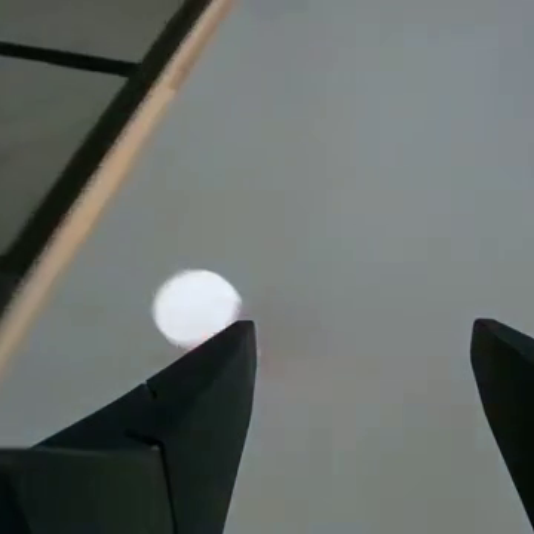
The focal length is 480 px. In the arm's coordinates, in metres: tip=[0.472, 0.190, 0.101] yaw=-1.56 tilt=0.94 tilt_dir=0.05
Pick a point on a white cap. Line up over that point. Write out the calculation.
White cap: at (196, 309)
Spot straight below the gripper: (371, 444)
Error right in the picture ≈ -0.055 m
Error up in the picture ≈ 0.029 m
Picture right, in the arm's axes = (cos(yaw), sin(yaw)) = (cos(-1.56), sin(-1.56)) = (0.011, -1.000)
Picture up, in the arm's axes = (-sin(yaw), cos(yaw)) = (1.000, 0.011)
Move = error right × picture right + error up × picture up = -0.055 × (0.011, -1.000) + 0.029 × (1.000, 0.011) = (0.028, 0.055) m
New position = tip + move = (0.472, 0.190) + (0.028, 0.055) = (0.500, 0.245) m
Length of the move = √(0.028² + 0.055²) = 0.062 m
Lined up before the move (within 0.02 m)? 0.062 ≥ 0.02, so no
